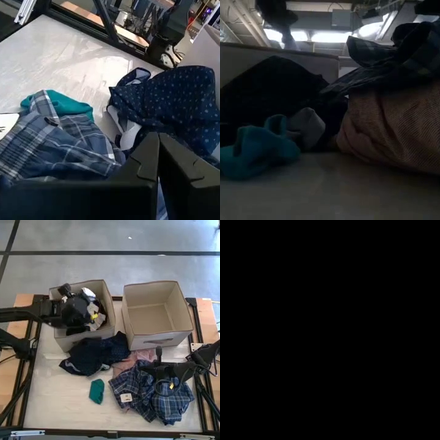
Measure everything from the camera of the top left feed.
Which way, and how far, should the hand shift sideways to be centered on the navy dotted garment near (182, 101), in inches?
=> 2.4in to the right
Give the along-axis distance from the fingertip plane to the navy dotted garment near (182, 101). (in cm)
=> around 22.5cm
